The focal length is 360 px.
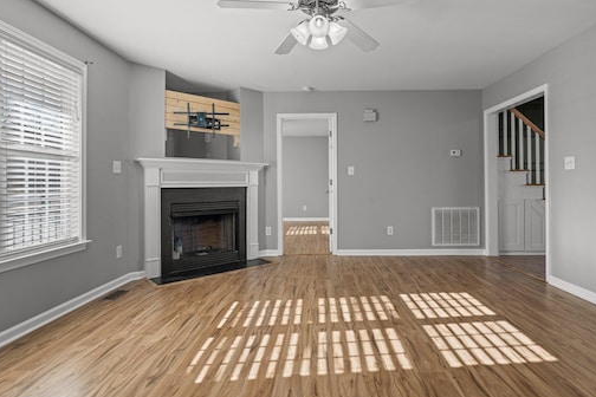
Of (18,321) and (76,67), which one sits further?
(76,67)

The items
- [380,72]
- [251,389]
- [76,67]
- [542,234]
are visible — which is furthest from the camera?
[542,234]

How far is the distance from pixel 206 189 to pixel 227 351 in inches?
101

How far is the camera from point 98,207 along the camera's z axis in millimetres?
3390

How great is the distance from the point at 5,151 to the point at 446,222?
15.8 ft

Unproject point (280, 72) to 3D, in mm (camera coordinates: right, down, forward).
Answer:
(-196, -1491, 4191)

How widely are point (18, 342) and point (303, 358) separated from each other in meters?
1.87

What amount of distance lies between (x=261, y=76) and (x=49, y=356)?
3.38m

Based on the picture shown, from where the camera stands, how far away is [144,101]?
13.2 ft

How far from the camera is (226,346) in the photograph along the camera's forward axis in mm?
2296

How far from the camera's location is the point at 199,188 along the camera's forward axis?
4.40m

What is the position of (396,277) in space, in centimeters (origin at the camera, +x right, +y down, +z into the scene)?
(109, 85, 391)

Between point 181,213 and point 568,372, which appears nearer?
point 568,372

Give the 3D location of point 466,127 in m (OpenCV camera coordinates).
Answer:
(2.41, -1.03, 4.97)

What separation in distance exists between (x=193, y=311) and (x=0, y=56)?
2187 mm

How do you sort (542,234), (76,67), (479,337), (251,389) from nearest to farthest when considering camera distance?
(251,389), (479,337), (76,67), (542,234)

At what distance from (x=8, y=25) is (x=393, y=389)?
125 inches

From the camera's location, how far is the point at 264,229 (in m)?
5.13

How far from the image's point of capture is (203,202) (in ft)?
14.6

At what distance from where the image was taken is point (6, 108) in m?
2.41

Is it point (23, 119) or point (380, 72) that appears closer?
point (23, 119)

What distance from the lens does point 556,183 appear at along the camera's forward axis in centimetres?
342

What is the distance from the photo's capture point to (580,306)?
287cm
